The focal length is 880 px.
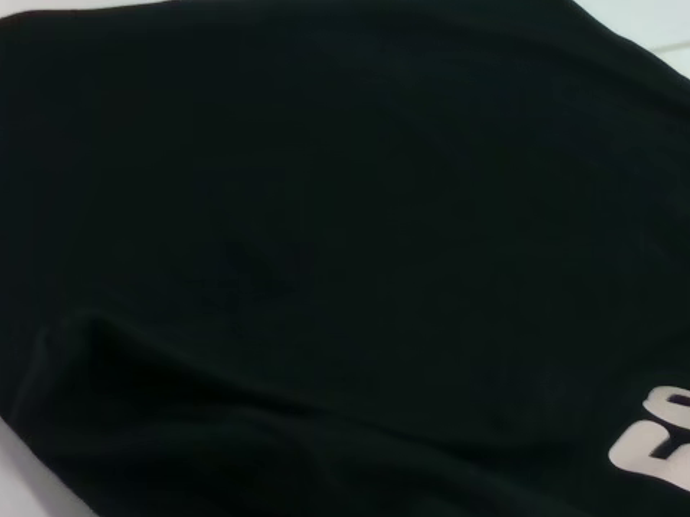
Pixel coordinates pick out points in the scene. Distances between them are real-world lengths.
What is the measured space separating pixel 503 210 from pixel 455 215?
0.092 feet

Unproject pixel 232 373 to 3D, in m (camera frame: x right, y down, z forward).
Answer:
(-0.038, 0.039, 0.301)

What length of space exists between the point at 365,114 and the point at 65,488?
10.21 inches

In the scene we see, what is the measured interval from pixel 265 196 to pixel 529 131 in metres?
0.177

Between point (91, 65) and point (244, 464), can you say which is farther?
point (91, 65)

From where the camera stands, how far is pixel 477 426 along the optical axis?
0.320m

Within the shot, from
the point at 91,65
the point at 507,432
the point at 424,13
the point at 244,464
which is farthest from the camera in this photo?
the point at 424,13

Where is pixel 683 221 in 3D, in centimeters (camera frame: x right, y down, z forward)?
(17.8, -2.0, 45.9)

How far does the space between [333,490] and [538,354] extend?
126 millimetres

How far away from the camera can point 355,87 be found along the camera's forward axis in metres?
0.479

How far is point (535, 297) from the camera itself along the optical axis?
1.258ft

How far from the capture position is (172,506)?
0.868 ft

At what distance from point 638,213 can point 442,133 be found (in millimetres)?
111

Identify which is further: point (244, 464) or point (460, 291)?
point (460, 291)

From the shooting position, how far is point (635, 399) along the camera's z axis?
35.2 cm

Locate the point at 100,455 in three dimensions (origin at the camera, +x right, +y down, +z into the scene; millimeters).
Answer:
(-74, 60, 270)

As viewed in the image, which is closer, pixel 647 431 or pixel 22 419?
pixel 22 419

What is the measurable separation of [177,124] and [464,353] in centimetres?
17.5

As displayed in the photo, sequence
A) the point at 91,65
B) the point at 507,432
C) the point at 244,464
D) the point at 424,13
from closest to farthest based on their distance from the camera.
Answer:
the point at 244,464
the point at 507,432
the point at 91,65
the point at 424,13

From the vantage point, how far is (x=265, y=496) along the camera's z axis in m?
0.265

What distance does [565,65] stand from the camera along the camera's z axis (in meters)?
0.567

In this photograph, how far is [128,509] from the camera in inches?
10.41

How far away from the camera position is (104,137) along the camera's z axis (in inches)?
15.55
